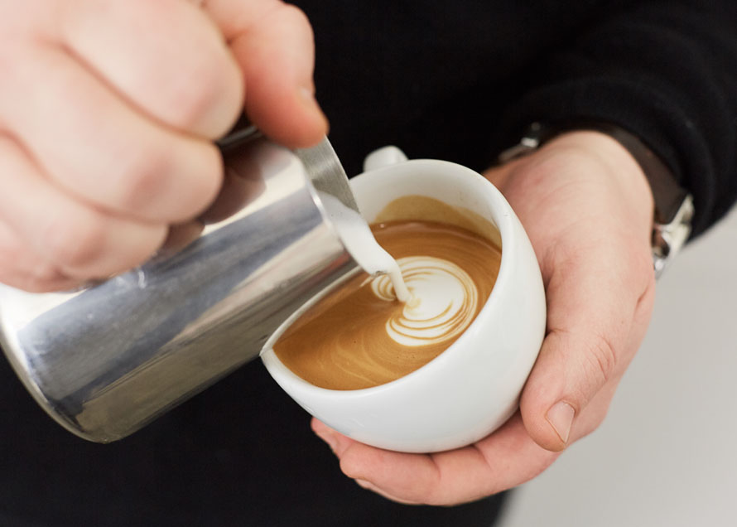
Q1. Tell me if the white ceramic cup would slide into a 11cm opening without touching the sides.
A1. Yes

